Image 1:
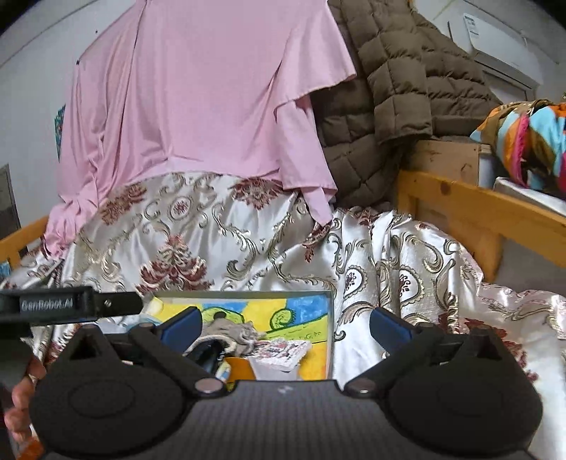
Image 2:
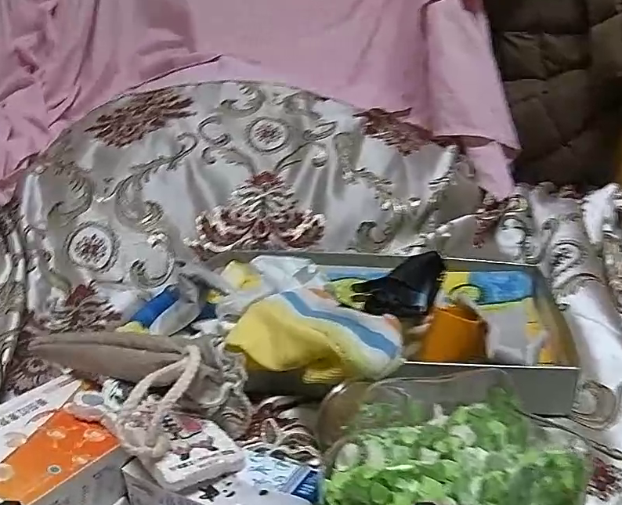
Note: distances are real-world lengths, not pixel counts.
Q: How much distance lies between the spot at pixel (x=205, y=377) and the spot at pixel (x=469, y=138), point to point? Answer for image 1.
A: They're about 22.5 inches apart.
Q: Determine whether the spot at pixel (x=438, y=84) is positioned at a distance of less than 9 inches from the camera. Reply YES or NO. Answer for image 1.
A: NO
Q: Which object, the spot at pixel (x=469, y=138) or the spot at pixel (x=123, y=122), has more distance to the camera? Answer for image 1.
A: Probably the spot at pixel (x=123, y=122).
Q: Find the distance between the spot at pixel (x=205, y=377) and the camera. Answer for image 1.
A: That's 2.4 inches.
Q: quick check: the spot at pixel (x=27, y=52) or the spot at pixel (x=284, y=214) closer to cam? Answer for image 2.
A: The nearer one is the spot at pixel (x=284, y=214).
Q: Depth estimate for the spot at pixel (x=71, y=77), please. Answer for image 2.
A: 42.3 inches from the camera.
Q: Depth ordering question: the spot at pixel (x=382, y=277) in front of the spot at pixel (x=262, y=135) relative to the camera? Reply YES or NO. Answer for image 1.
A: YES
